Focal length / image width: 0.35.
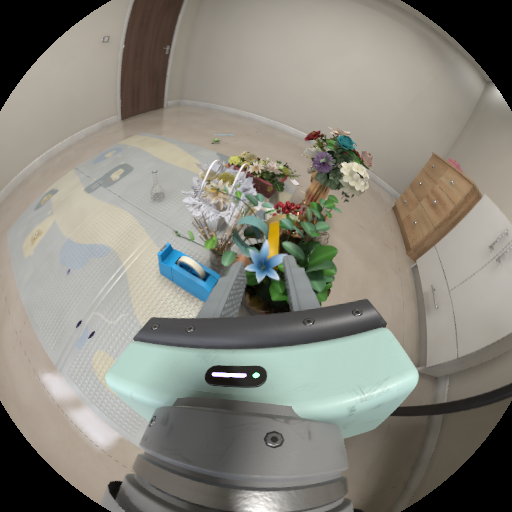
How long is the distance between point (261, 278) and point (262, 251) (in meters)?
0.06

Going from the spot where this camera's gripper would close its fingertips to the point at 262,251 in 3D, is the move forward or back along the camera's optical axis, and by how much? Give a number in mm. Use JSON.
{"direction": "forward", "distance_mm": 166}

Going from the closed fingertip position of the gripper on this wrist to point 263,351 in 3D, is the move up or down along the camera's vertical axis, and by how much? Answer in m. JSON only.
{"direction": "down", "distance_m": 0.018}

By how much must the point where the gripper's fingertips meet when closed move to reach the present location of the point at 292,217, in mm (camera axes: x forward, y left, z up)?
(208, -75, 102)

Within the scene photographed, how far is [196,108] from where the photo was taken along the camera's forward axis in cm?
193.0

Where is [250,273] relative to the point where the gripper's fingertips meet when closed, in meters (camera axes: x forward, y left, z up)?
(0.194, 0.021, -0.024)

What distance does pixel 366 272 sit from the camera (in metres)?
0.83

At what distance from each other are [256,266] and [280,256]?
0.05 m

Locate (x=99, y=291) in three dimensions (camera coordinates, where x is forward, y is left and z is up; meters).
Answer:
(0.433, 0.538, -0.122)

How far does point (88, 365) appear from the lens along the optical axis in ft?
0.96

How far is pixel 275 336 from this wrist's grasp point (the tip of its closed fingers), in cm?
12.6

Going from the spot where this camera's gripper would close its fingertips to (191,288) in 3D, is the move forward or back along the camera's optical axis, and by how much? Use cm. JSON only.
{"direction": "forward", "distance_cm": 32.2}

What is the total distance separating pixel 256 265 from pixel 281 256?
0.174ft

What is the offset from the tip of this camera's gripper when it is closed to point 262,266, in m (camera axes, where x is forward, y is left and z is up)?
(0.187, -0.005, -0.008)

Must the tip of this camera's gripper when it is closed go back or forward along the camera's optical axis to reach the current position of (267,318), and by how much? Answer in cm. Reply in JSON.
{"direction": "back", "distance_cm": 11.4}

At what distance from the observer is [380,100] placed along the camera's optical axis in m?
1.09

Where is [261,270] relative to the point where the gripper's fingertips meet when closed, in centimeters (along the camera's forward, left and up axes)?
(17.7, -0.2, -1.6)

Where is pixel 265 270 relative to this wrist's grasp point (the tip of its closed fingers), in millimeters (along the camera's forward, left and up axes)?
(170, -10, -15)

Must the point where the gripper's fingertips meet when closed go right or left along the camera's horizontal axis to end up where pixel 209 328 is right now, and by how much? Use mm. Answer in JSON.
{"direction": "left", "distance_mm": 29}

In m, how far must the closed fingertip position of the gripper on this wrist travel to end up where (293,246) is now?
0.20
